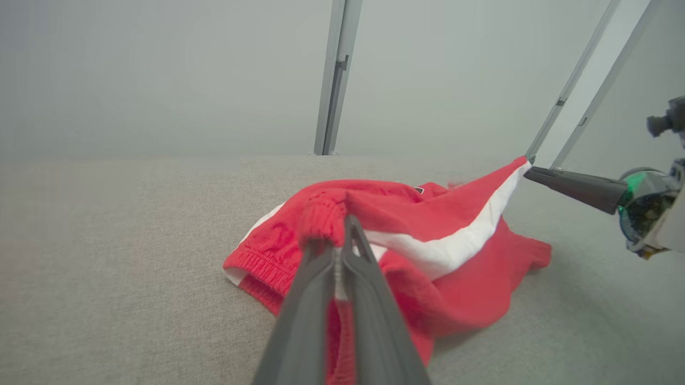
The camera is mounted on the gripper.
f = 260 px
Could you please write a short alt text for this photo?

Robot grippers hold a crumpled red and white garment over a plain grey surface.

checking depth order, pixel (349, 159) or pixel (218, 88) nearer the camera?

pixel (349, 159)

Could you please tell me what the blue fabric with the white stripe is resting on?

The fabric is actually red; it's on a plain greyish surface.

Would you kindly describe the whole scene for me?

A crumpled piece of red clothing with white stripes lies on a plain greyish surface. Dark gripper fingers reach in from the bottom of the view, while another robotic gripper on the right holds up a corner of the fabric. Behind it are pale walls or panels with metallic strips.

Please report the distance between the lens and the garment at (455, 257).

approx. 15.9 centimeters

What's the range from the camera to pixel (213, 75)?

approx. 55.6 centimeters

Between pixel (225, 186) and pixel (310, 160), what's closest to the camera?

pixel (225, 186)

